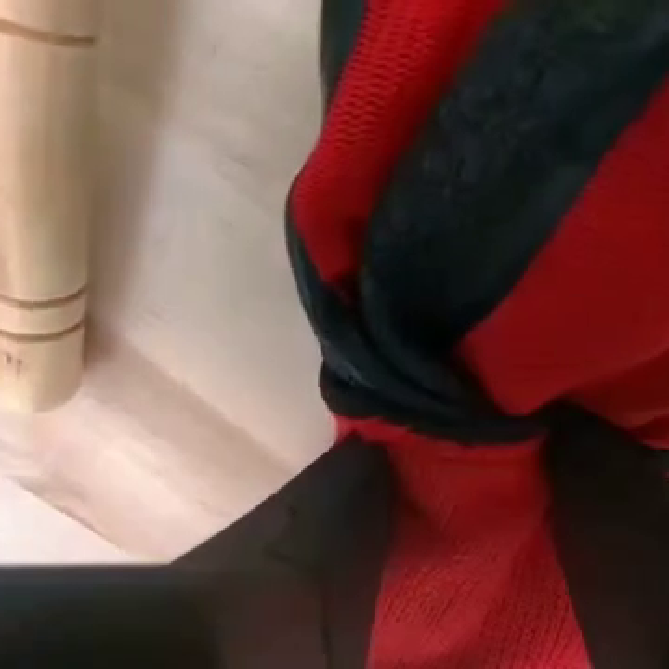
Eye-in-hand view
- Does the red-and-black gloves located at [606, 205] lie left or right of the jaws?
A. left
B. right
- B
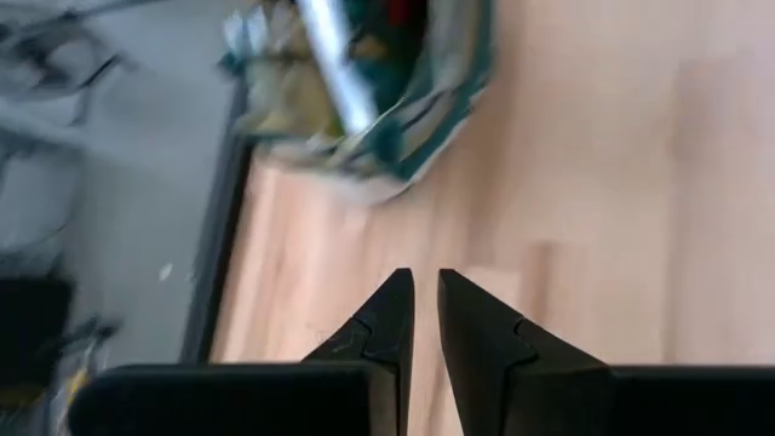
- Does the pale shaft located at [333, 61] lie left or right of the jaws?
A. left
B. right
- A
